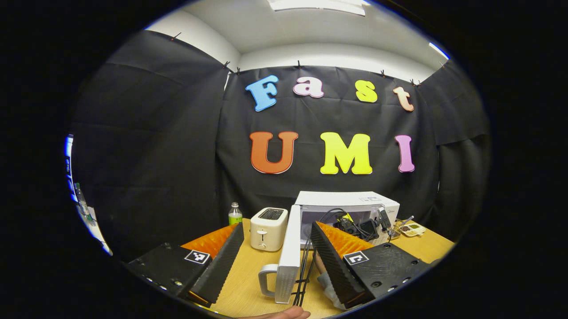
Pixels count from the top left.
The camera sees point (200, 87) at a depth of 69 cm.
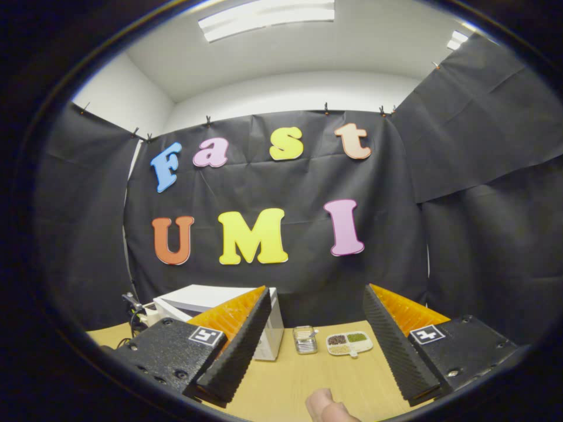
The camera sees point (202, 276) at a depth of 89 cm.
